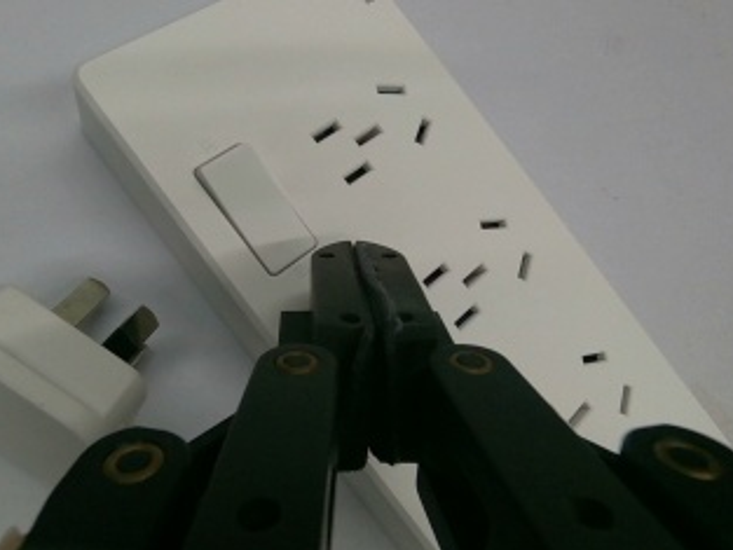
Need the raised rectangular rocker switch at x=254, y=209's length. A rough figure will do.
29mm
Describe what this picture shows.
A black robotic gripper is in front of a white power strip with a rectangular switch and several slotted outlets, with a white plug lying to the left on a pale surface.
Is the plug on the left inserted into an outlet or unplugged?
It is unplugged, with its metal prongs exposed.
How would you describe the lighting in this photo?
The lighting is rather dim and soft, giving the scene a greyish look.
